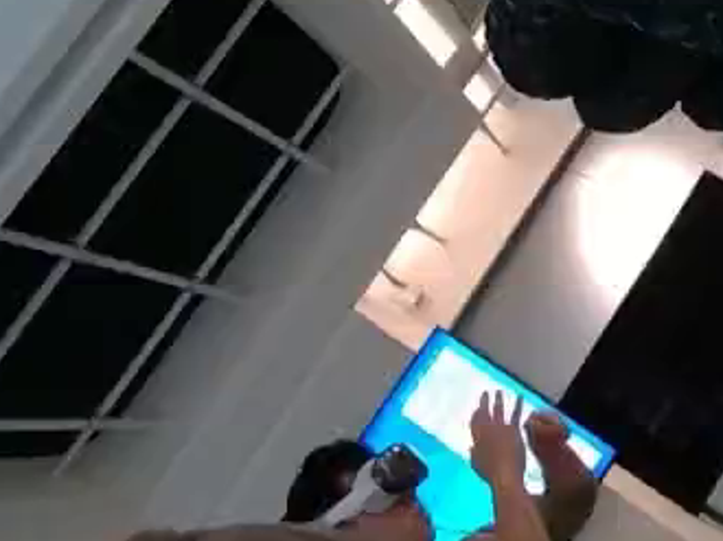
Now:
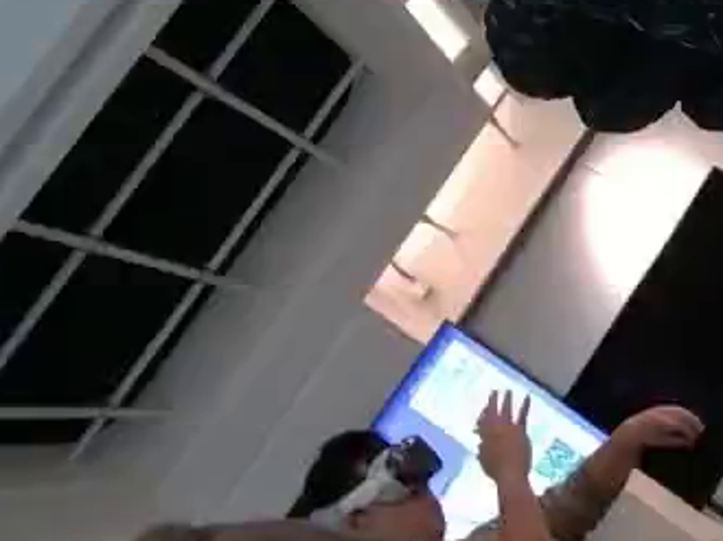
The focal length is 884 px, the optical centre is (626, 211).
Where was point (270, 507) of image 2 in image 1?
[261, 517]
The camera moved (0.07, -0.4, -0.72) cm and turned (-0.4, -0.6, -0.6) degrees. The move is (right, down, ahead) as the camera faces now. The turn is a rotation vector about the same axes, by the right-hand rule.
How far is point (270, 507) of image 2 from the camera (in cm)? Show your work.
Same point in image 1: (261, 517)
Lens distortion: small
Corrected for the turn = (261, 517) rotated by (0.4, 0.6, 0.6) degrees = (270, 505)
Parallax in y = 505 − 507 = -2 px, too small to triangulate
Estimated depth ≈ 141.5 cm
